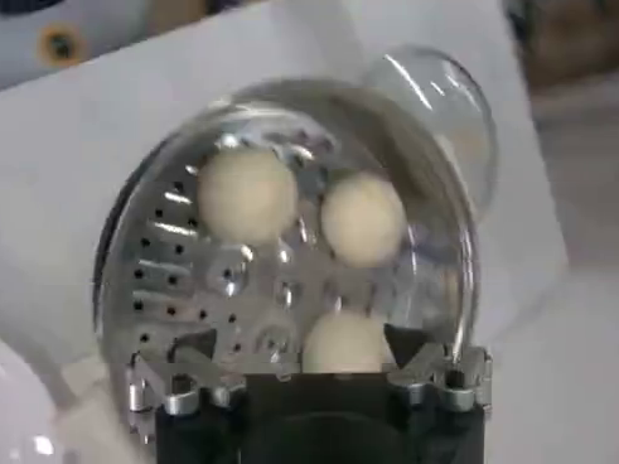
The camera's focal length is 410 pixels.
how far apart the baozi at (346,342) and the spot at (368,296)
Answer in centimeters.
approx. 5.7 centimeters
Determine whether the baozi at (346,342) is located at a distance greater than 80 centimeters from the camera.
no
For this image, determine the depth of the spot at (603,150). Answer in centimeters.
approx. 119.5 centimeters
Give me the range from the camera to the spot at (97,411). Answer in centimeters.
approx. 23.5 centimeters
